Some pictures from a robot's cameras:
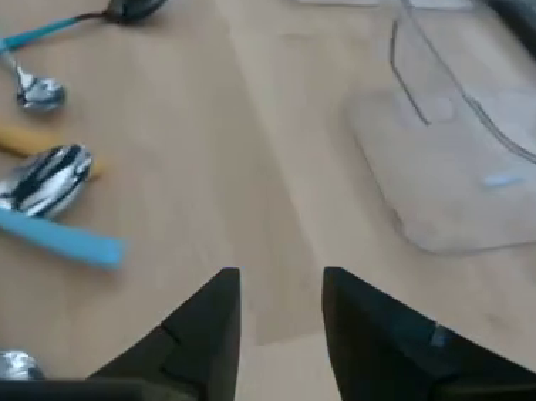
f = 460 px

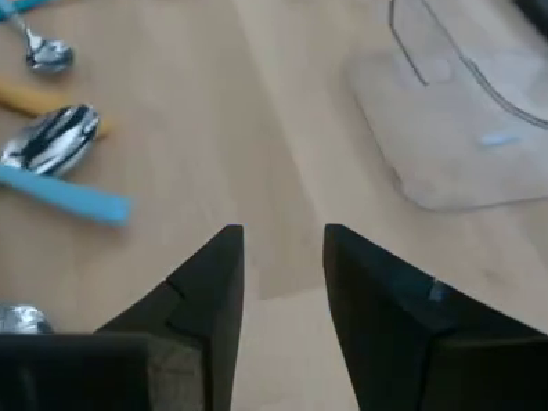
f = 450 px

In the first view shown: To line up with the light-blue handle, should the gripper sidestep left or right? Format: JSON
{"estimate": "left"}

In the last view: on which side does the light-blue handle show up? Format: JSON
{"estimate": "left"}

